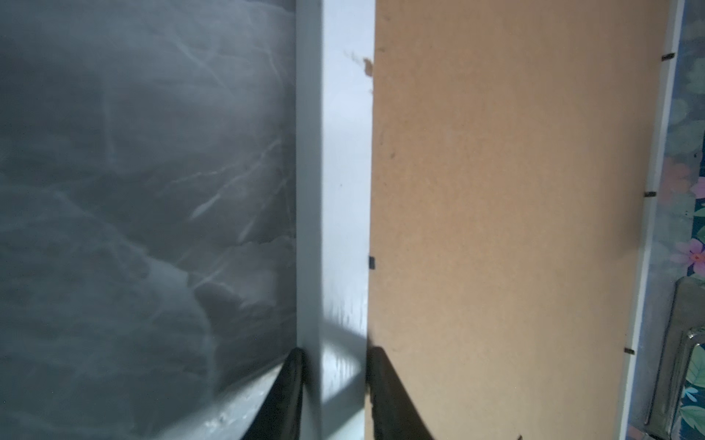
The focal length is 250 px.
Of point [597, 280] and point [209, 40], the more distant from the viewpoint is point [597, 280].
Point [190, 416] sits 8.7 centimeters from the camera.
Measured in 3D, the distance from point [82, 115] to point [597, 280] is 35.5 centimeters.
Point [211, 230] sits 8.4 centimeters from the camera.
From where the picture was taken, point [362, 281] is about 8.5 centimeters away.
